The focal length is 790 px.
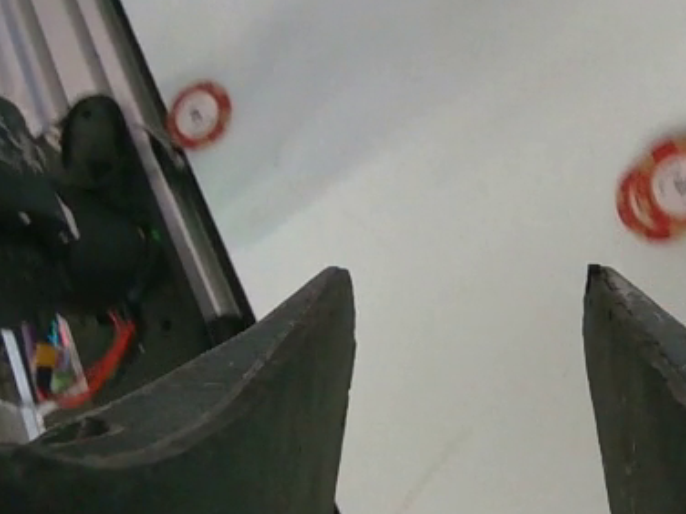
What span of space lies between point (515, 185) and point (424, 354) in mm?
92

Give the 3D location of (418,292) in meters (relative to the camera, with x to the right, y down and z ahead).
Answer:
(0.038, 0.017, 0.382)

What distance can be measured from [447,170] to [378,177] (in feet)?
0.12

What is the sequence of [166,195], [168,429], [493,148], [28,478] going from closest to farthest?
[28,478] < [168,429] < [493,148] < [166,195]

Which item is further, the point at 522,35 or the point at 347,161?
the point at 347,161

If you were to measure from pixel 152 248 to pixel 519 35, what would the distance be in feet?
0.73

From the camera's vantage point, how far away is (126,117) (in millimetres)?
480

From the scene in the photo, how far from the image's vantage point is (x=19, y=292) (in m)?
0.36

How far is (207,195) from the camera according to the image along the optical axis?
44.5 centimetres

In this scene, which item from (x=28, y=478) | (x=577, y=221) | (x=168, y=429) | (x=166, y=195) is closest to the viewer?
(x=28, y=478)

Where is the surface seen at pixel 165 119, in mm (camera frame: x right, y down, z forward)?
(-105, -84, 490)

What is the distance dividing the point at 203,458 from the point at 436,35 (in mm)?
363

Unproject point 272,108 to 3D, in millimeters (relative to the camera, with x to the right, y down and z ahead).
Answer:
(-37, -82, 437)

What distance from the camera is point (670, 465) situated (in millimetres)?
83

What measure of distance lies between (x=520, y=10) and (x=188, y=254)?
0.22m

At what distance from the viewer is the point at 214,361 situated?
0.10 meters

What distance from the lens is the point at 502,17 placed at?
387 mm

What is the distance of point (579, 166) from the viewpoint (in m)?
0.36

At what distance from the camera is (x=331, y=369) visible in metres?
0.12

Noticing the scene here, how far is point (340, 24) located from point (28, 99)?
20.8 centimetres

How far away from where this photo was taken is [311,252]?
0.41 m

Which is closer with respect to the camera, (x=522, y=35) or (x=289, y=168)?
(x=522, y=35)

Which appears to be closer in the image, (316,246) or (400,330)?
(400,330)
